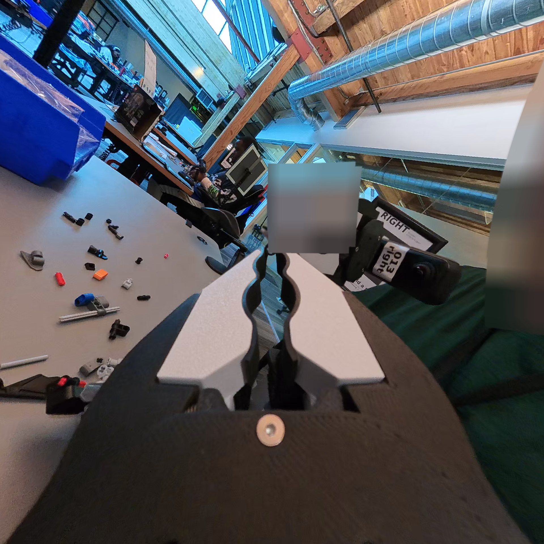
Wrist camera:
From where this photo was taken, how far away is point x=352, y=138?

347.8 cm, roughly.

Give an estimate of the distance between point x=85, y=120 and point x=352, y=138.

The distance is about 385.6 cm.

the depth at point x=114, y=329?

Maybe 21.8 cm.

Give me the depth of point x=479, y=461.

I'd say 20.1 cm.

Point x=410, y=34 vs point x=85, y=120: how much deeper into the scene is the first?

by 136.6 cm

